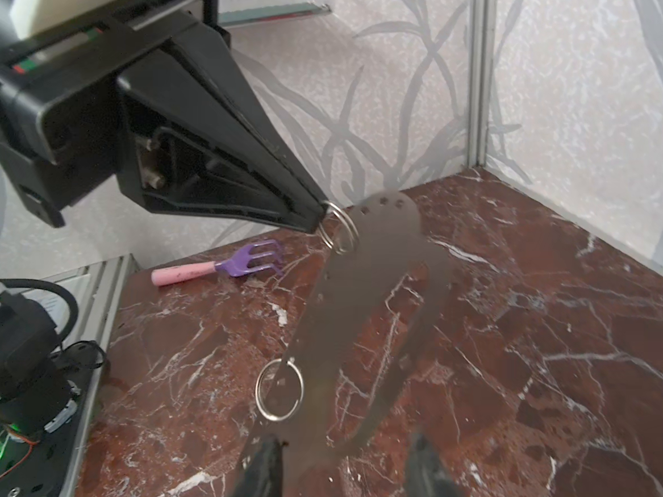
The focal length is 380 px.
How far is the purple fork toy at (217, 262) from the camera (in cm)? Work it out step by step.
Physical size ≈ 19.3 cm
Endpoints: (165, 267), (282, 256)
Size in the image = √((282 - 165)² + (267 - 256)²) = 118 px
Depth = focal length · physical size / size in the image = 380 · 19.3 / 118 = 62.2 cm
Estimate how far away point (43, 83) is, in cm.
11.1
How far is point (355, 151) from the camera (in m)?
0.773
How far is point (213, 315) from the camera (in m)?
0.552
